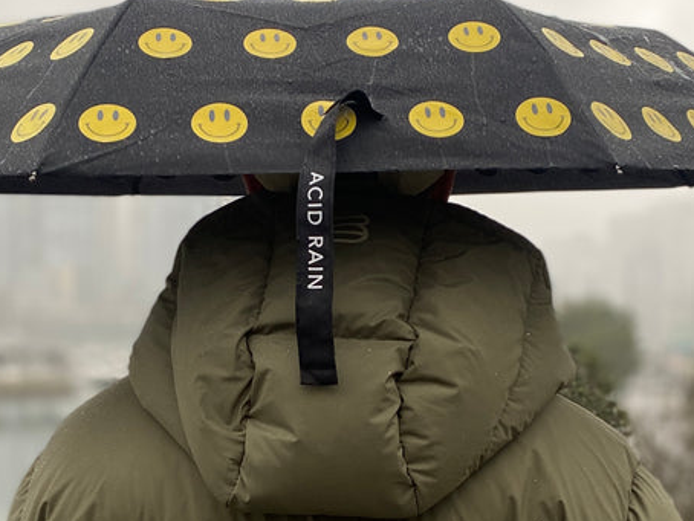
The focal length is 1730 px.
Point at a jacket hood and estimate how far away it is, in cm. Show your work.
Position in the image: (393, 353)
Edge pixels: (133, 381), (558, 332)
Size in pixels = sqrt((558 - 133)**2 + (381 - 332)**2) = 428 px
Real size ~ 34.2 cm
Depth = focal length * real size / size in pixels = 1730 * 34.2 / 428 = 138.2 cm
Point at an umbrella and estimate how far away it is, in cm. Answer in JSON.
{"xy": [278, 107], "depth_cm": 139.6}
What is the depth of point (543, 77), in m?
1.442
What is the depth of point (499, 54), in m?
1.447
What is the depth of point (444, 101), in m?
1.409
